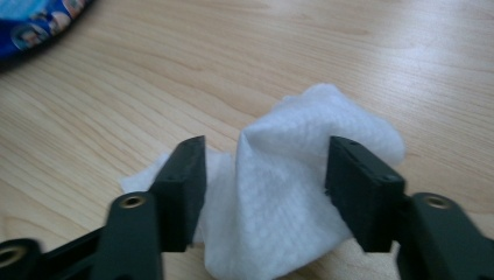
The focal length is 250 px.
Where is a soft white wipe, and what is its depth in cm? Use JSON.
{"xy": [272, 224], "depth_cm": 8.3}
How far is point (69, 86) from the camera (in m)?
0.170
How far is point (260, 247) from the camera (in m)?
0.079
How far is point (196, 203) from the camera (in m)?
0.077
